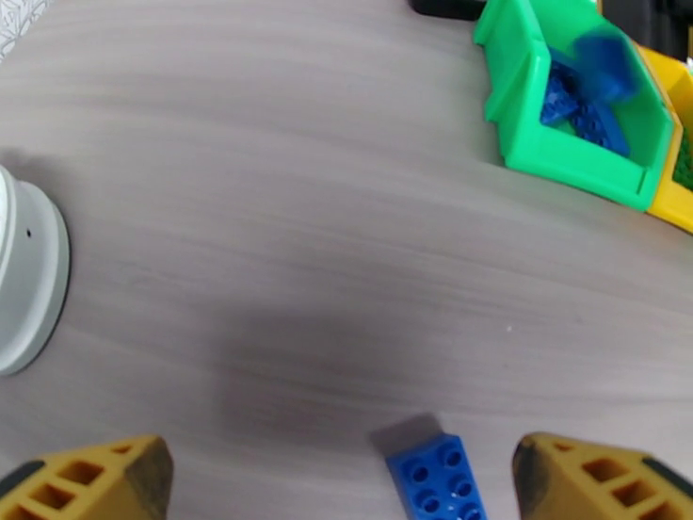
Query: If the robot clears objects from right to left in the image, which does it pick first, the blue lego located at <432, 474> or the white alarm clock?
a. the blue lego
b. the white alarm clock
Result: a.
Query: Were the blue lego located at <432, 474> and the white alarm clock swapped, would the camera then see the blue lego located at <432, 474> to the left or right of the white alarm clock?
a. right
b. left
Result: b.
